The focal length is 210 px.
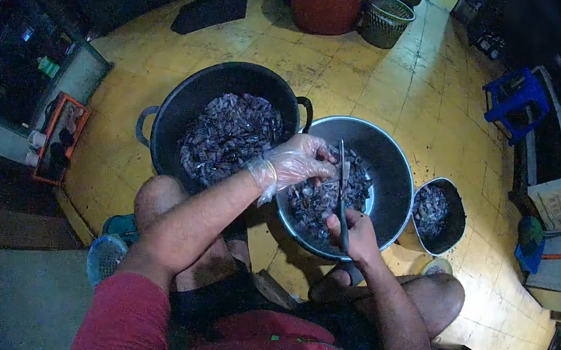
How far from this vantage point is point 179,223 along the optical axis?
261 mm

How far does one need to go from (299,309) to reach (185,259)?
61.4 cm

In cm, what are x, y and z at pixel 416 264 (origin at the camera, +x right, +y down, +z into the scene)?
(54.9, 34.9, 67.7)

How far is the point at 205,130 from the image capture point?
655mm

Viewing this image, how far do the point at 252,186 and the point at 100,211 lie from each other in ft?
3.234

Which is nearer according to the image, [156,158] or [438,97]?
[156,158]

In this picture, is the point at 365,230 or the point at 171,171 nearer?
the point at 365,230

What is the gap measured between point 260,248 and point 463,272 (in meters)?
0.965

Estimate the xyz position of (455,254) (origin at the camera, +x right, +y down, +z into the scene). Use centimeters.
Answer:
(81.1, 34.5, 68.5)

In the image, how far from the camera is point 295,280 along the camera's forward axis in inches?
27.19

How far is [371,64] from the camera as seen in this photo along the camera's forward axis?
0.917 meters

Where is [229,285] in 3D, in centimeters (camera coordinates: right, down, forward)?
(-10.7, 22.7, 39.3)

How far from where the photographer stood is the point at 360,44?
97.7 cm

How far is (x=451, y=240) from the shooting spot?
565 millimetres

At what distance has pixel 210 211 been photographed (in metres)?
0.278

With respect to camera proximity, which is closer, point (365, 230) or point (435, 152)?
point (365, 230)

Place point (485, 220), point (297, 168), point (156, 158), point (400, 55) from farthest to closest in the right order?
point (400, 55) > point (485, 220) > point (156, 158) > point (297, 168)

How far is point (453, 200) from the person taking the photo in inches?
22.48

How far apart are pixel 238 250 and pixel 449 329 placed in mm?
1072

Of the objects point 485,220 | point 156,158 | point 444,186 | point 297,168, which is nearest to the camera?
point 297,168

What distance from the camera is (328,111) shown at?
84.9 centimetres

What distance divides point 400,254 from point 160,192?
81.2 centimetres

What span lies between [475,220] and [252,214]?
107.7 centimetres
